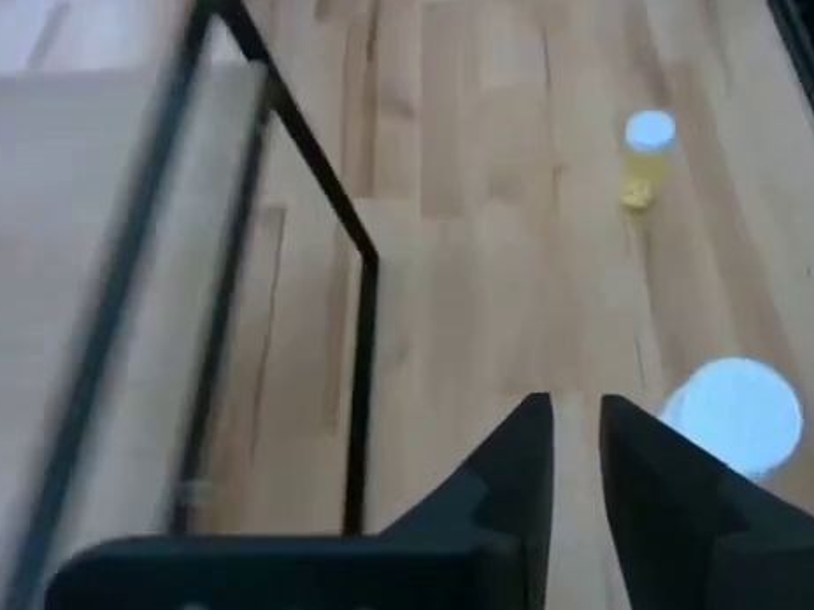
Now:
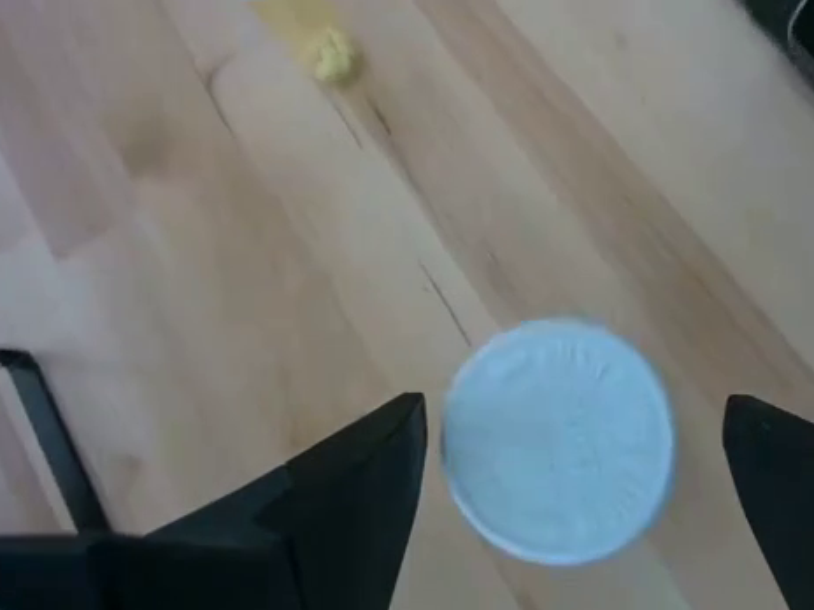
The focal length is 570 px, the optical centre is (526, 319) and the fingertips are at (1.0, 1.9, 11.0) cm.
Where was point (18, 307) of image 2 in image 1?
[386, 230]
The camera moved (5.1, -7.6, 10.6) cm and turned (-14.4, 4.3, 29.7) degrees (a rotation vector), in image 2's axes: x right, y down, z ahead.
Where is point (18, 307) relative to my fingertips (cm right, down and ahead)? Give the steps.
Same point in image 1: (386, 230)
Lens distortion: small
Corrected for the turn = (386, 230) rotated by (14.4, -4.3, -29.7) degrees = (266, 179)
Disparity in x = 266 − 18 = 248 px
Pixels from centre = 266 − 526 = -260 px
Depth = (focal length × move right − pixels from centre × move ahead) ÷ disparity = (570 × 5.1 − (-260) × 10.6) ÷ 248 = (2907 − (-2756)) ÷ 248 = 5663 ÷ 248 = 22.8 cm
Right of the camera ≈ -20.6 cm
Down from the camera ≈ -0.5 cm
Offset = (right, down, depth) − fingertips = (-20.6, -0.5, 22.8) − (1.0, 1.9, 11.0) = (-21.6, -2.4, 11.8) cm
Between the fingers? no
